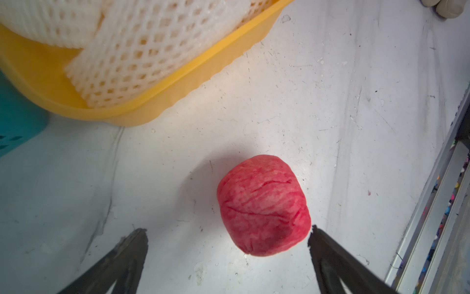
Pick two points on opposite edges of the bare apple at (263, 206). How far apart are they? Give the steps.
Actual span ≈ 6.0 cm
Opposite edges: (224, 225), (301, 188)
Apparent span = √((301 - 224)² + (225 - 188)²) = 85 px
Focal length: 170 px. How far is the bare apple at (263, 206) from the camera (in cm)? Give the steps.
Distance = focal length × actual span / apparent span = 170 × 6.0 / 85 = 12.0 cm
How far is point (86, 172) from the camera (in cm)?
15.0
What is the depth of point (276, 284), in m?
0.167
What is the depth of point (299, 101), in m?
0.203
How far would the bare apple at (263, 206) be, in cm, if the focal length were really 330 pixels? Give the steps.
Distance = focal length × actual span / apparent span = 330 × 6.0 / 85 = 23.3 cm
